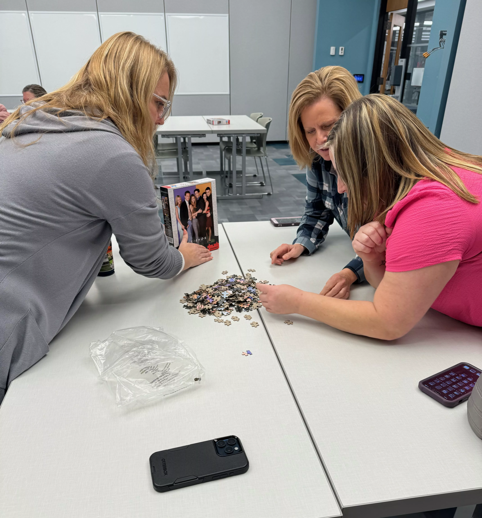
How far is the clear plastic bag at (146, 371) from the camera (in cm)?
102.8
